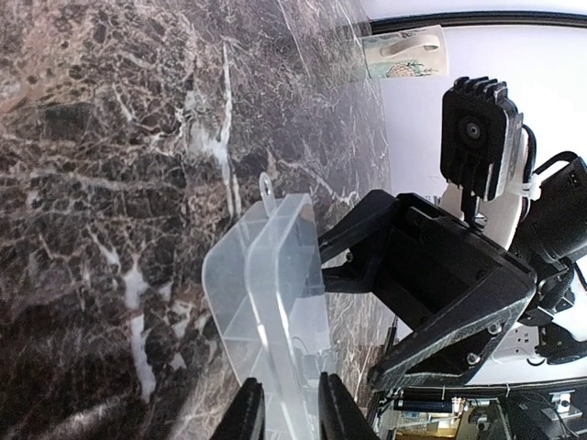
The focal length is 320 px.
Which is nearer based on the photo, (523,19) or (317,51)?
(317,51)

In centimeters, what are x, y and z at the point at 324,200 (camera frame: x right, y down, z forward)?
(2.7, -1.5, 22.1)

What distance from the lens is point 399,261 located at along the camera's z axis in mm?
185

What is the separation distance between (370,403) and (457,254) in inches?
15.46

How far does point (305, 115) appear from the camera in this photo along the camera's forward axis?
7.66 inches

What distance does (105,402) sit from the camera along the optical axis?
61 mm

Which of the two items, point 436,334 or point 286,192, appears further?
point 286,192

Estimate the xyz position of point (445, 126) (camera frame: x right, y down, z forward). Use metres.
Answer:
(0.078, -0.046, 0.136)

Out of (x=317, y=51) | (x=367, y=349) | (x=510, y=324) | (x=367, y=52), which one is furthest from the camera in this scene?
(x=367, y=52)

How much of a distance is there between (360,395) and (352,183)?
10.52 inches

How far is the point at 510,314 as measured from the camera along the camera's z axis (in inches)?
4.29

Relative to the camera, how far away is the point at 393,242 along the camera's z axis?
0.19 metres

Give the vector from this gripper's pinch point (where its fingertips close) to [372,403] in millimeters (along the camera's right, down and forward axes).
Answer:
(142, 248, 355)

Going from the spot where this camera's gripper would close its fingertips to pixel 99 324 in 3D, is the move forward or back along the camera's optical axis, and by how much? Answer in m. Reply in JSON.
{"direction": "back", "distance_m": 0.029}

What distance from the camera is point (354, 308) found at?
0.30 m

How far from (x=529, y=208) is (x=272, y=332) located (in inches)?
7.58

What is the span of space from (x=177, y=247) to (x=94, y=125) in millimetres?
43

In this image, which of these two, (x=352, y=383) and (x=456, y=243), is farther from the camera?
(x=352, y=383)

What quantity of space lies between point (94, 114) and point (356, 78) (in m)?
0.37

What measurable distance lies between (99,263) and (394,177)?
0.75 metres

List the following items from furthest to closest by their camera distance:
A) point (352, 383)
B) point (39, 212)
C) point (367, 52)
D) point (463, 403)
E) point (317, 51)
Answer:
point (463, 403) > point (367, 52) > point (352, 383) > point (317, 51) > point (39, 212)

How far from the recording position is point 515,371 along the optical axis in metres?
0.65

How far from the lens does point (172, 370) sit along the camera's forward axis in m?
0.08

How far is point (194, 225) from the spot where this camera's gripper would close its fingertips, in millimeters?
62

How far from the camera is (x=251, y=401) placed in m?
0.07

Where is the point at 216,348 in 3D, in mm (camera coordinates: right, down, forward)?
(-25, 46, 105)

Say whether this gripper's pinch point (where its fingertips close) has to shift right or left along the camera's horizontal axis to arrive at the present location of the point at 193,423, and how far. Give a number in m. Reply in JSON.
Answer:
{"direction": "left", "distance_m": 0.034}
